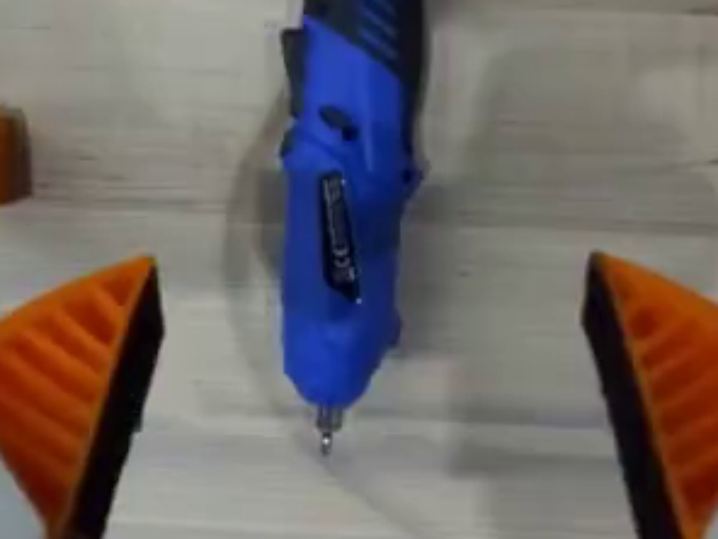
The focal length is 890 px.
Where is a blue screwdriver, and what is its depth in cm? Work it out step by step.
Position in the image: (355, 49)
Edge pixels: (284, 167), (420, 170)
Apparent size = √((420 - 284)² + (170 - 167)²) = 136 px
Actual size ≈ 5.3 cm
Distance from the camera = focal length × actual size / apparent size = 890 × 5.3 / 136 = 34.7 cm
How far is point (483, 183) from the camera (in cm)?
37.6
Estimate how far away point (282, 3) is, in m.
0.37
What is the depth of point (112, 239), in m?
0.38
